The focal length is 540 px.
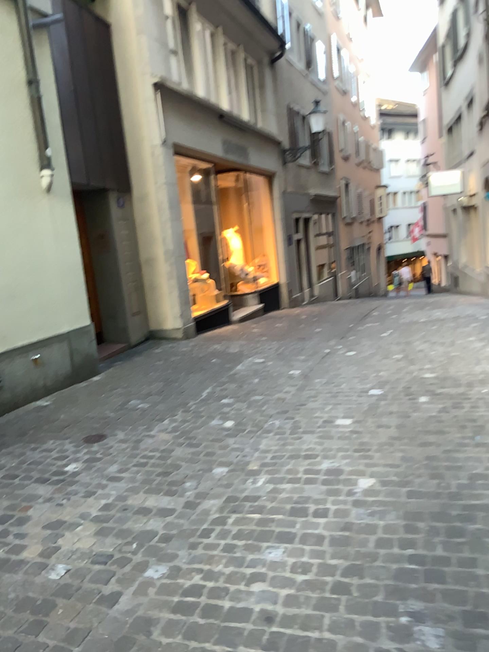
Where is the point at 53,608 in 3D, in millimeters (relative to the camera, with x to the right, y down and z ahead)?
(-721, 1101, 2064)

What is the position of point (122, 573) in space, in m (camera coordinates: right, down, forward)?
(-0.50, 1.05, 2.25)

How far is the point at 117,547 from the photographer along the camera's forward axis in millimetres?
2436

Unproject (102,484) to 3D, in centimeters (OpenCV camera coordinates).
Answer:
(-81, 94, 310)

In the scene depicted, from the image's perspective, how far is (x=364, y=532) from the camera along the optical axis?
234 cm

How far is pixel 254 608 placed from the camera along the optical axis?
195 cm

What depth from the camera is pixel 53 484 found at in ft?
10.3

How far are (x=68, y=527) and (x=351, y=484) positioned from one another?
1.42 metres

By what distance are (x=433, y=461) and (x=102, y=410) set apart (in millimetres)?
2643

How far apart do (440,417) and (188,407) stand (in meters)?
1.93

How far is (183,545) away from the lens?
95.0 inches

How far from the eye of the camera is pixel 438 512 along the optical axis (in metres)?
2.44

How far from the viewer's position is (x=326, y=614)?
188 cm

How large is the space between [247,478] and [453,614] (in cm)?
140

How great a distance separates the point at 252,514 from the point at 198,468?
0.69m

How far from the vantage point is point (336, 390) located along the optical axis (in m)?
4.55

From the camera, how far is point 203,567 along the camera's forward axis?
2227 millimetres
